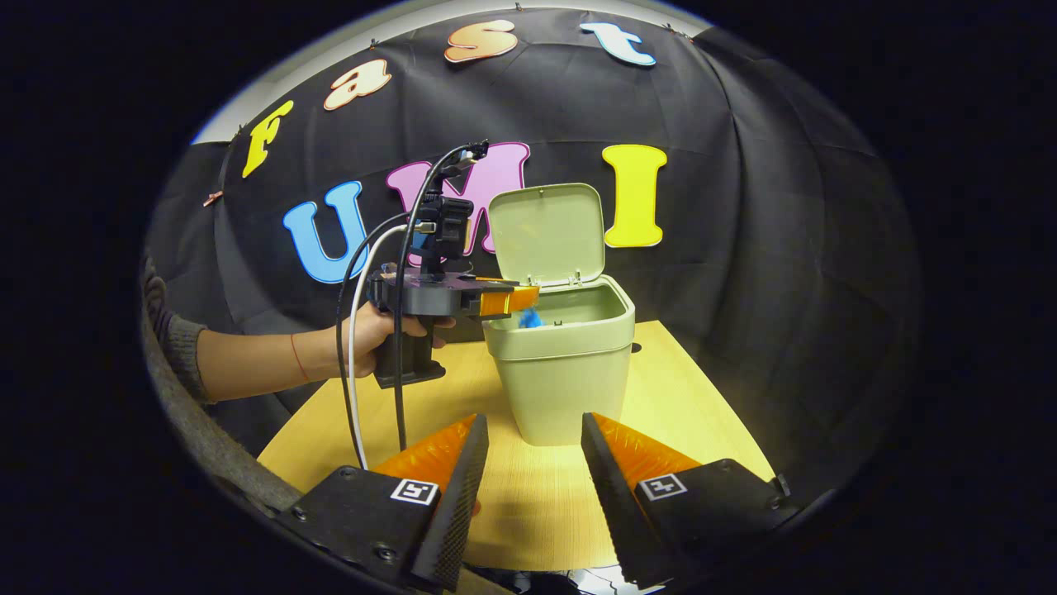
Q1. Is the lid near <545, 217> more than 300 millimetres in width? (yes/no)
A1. No.

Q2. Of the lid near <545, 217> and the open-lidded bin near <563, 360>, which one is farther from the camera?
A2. The lid.

